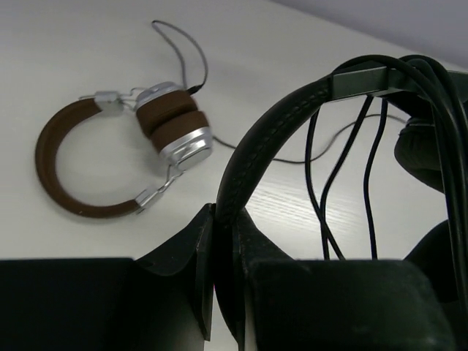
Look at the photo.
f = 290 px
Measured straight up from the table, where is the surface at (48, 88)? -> 0.0 cm
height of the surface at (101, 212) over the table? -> 3.2 cm
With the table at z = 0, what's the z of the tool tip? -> 22.4 cm
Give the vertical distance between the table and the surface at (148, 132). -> 5.4 cm
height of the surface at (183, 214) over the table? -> 0.0 cm
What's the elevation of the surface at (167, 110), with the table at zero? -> 7.1 cm
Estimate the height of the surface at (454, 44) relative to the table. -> 3.0 cm
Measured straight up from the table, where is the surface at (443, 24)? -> 5.6 cm
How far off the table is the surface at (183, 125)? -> 7.0 cm
